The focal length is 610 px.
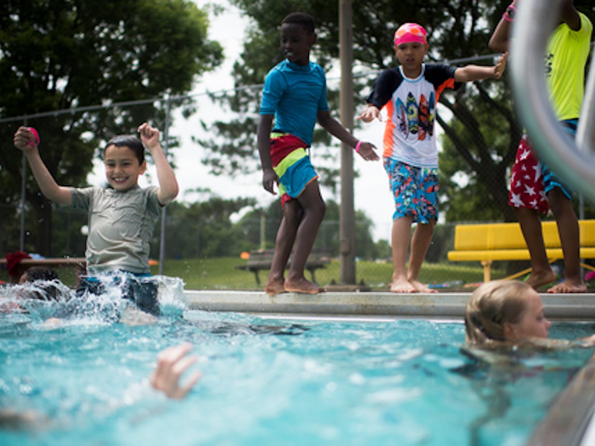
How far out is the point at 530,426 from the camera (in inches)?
51.6

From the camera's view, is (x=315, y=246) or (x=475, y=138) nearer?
(x=475, y=138)

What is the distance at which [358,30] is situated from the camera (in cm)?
1253

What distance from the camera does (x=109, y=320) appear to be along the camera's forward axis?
10.4ft

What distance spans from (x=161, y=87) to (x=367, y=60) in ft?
16.9

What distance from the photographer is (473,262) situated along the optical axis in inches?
509

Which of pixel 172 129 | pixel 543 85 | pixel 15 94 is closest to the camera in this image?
pixel 543 85

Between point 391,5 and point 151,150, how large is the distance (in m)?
9.76

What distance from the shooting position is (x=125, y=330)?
2866 mm

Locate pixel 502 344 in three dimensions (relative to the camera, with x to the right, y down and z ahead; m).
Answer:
(0.72, 0.42, 2.14)

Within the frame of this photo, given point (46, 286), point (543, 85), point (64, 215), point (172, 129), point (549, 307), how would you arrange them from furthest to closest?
point (64, 215)
point (172, 129)
point (46, 286)
point (549, 307)
point (543, 85)

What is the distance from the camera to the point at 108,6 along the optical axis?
44.6 ft

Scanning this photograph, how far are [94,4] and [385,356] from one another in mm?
13443

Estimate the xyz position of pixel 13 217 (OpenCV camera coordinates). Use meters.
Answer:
(-4.88, -0.09, 10.40)

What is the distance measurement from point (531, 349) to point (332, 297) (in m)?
1.87

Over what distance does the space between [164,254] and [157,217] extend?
442 cm

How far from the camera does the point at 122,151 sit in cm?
351

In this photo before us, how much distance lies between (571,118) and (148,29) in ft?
41.2

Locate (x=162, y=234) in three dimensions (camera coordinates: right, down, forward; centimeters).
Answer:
(-174, 15, 785)

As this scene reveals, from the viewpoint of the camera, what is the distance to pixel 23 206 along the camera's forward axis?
9012mm

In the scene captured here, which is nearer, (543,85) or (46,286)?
(543,85)

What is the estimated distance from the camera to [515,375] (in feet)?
5.98

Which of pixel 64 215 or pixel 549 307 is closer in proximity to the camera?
pixel 549 307
